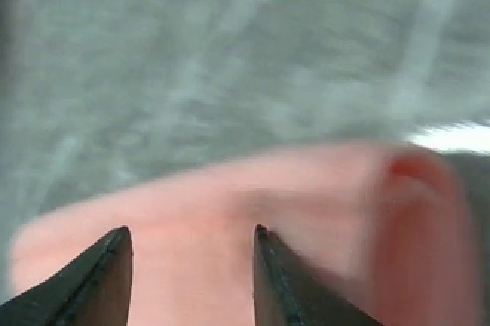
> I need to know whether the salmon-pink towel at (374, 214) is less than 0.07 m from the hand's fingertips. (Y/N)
Y
